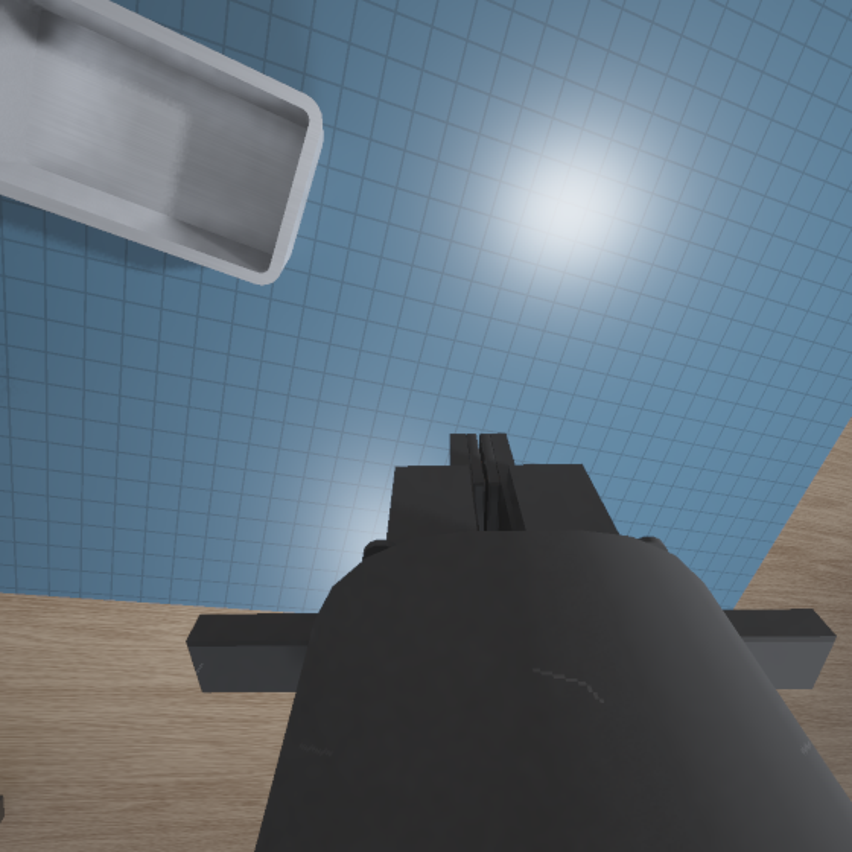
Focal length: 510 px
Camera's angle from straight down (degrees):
26°
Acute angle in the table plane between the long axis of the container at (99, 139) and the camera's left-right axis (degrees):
22°
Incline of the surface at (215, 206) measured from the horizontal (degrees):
0°
